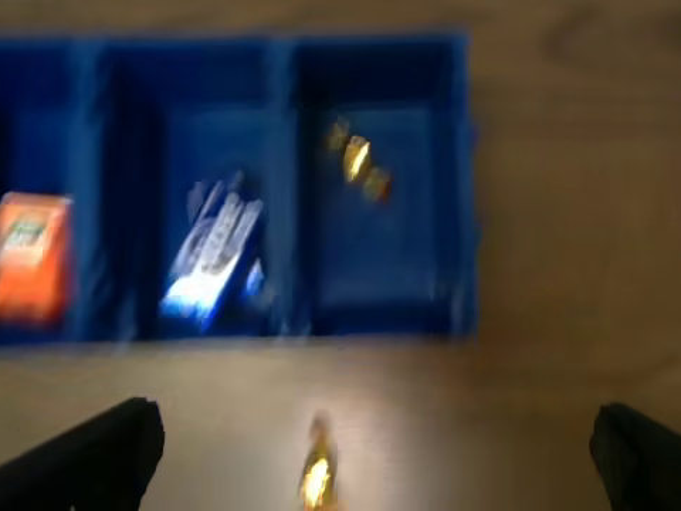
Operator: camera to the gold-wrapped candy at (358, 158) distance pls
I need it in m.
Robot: Measured from the camera, the gold-wrapped candy at (358, 158) is 0.316 m away.
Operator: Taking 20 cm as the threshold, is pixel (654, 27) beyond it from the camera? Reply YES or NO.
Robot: YES
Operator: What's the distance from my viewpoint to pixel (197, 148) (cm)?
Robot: The z-distance from the camera to pixel (197, 148) is 32.3 cm.
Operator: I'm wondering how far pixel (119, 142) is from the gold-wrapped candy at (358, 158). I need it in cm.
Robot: The distance separating the gold-wrapped candy at (358, 158) and pixel (119, 142) is roughly 14.2 cm.
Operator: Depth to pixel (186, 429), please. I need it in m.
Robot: In camera coordinates, pixel (186, 429) has a depth of 0.312 m.
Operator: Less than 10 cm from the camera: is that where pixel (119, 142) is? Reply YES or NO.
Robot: NO
